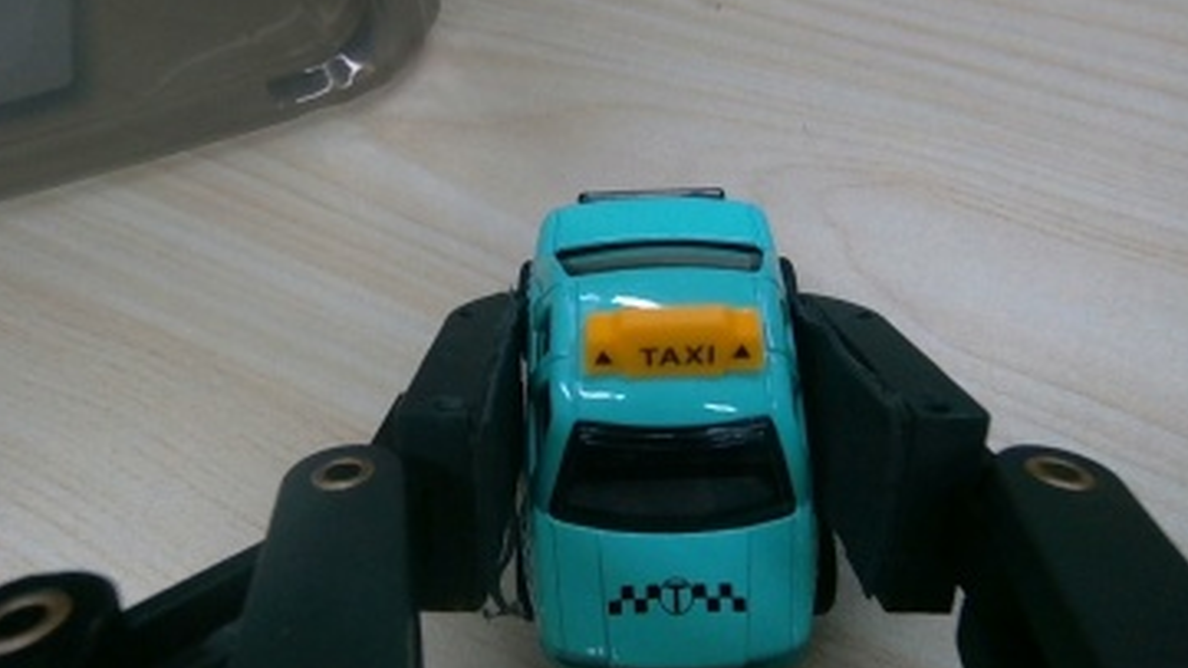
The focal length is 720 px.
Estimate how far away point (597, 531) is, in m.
0.07
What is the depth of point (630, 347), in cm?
7.3
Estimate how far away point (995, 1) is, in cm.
15.3
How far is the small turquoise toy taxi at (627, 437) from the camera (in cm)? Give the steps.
Real span ≈ 2.8 cm
Opposite edges: (527, 443), (803, 427)
Apparent span = √((803 - 527)² + (443 - 427)²) = 276 px
Distance from the camera = focal length · real span / apparent span = 720 · 2.8 / 276 = 7.3 cm
